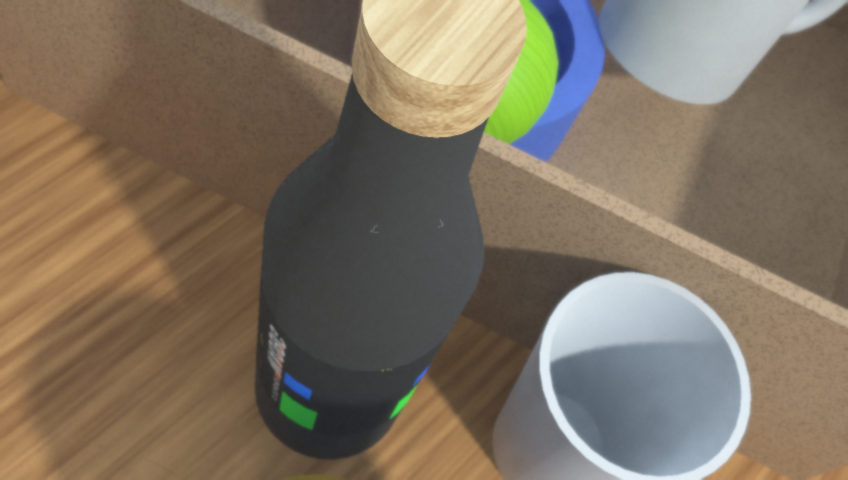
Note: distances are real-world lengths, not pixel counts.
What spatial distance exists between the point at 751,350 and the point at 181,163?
0.238m

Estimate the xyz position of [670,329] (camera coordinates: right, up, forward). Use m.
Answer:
(0.085, -0.031, 0.315)

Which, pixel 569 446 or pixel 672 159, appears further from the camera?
pixel 672 159

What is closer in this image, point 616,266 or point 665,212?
point 616,266

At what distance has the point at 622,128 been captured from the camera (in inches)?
17.59

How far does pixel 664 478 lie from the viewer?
272 mm

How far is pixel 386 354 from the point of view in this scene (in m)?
0.242

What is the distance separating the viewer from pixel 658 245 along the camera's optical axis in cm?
28.9

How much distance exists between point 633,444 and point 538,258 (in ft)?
0.278

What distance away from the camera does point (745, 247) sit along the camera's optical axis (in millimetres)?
430

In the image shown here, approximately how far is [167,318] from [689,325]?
20.2 centimetres

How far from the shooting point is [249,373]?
1.195 ft

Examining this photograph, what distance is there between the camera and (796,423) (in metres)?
0.345

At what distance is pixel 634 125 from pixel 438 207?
27.2 cm

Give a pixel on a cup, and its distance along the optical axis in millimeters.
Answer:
(626, 388), 351 millimeters

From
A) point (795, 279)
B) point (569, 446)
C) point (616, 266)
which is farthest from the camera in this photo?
point (795, 279)

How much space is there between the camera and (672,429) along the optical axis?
12.74 inches

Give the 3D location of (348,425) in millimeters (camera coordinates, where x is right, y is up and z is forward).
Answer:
(-25, -62, 307)
